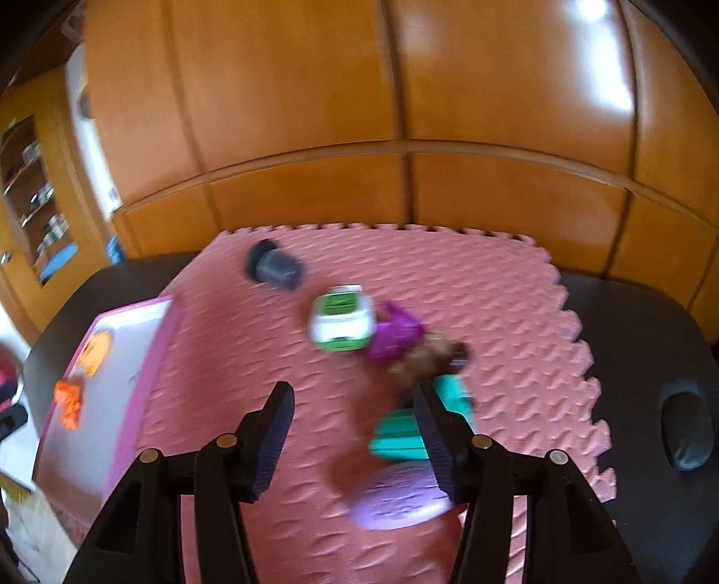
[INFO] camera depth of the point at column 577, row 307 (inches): 10.4
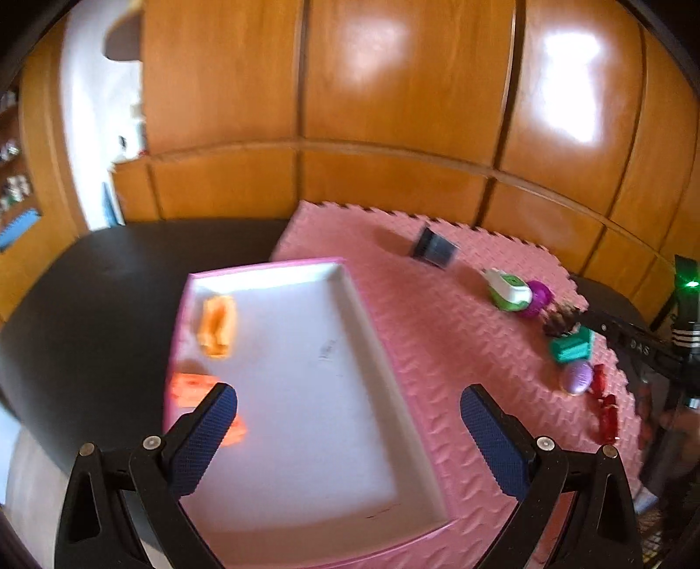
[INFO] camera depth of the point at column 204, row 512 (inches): 5.3
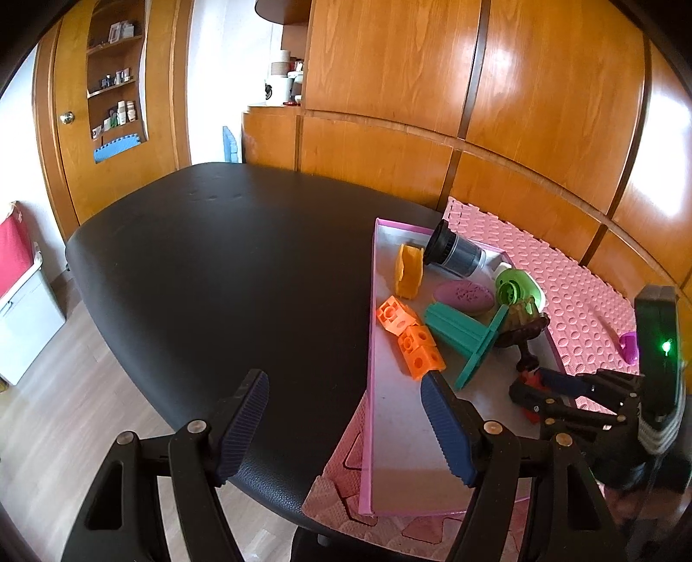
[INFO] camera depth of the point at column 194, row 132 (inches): 50.1
